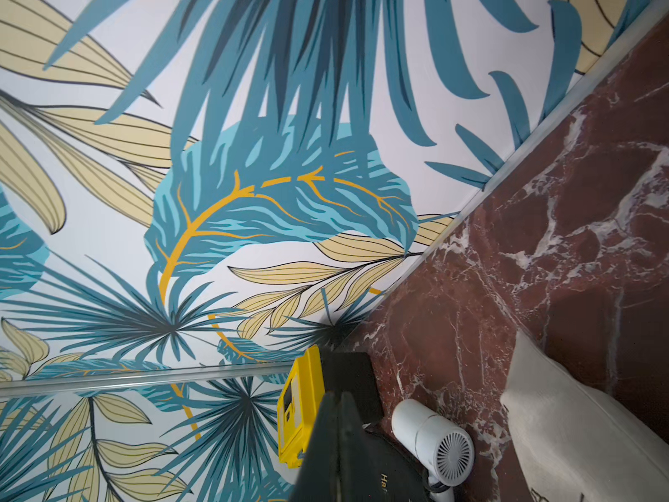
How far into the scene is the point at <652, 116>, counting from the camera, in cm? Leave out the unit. 23.5
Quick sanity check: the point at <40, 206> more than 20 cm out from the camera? yes
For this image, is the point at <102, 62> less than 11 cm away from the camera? no
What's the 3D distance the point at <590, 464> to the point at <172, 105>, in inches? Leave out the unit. 18.0
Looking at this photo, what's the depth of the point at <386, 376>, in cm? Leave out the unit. 61.6
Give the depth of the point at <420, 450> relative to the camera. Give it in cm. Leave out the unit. 39.6
